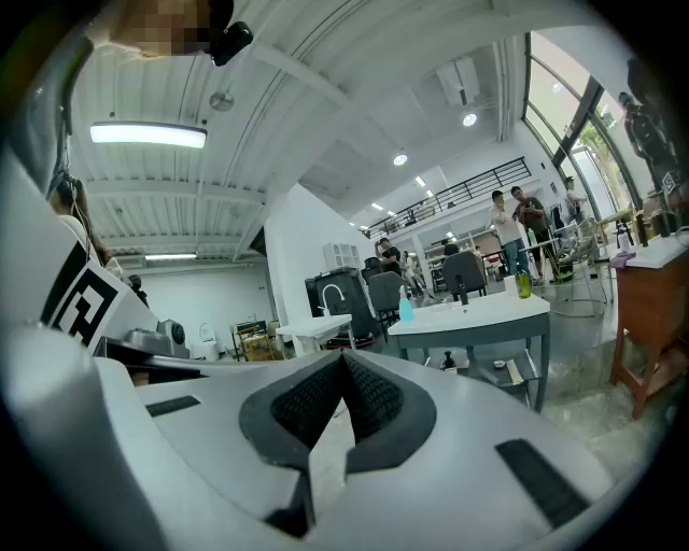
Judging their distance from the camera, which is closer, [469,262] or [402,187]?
[469,262]

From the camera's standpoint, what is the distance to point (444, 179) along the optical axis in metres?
5.406

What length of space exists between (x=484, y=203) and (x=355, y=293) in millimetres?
5888

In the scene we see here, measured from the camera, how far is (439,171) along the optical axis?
5.450 metres

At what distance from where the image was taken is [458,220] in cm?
516.0

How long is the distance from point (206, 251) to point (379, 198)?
6.761 metres

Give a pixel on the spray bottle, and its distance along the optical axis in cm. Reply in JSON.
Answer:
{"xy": [405, 311], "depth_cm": 87.2}

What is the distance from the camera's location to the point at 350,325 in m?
1.486

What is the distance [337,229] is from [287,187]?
225.0cm

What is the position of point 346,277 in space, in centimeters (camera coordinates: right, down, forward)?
(2.1, 7.0, 202.7)

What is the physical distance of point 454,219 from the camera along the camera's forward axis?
16.738ft

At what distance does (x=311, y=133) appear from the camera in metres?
1.454

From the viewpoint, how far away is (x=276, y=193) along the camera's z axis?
2153 millimetres

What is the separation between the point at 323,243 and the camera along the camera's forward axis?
3716 millimetres

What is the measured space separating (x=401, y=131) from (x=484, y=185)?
3.502m

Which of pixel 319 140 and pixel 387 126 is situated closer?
pixel 319 140

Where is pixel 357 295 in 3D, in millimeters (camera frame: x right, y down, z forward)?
(171, 302, 2036)

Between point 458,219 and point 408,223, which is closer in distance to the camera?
point 458,219
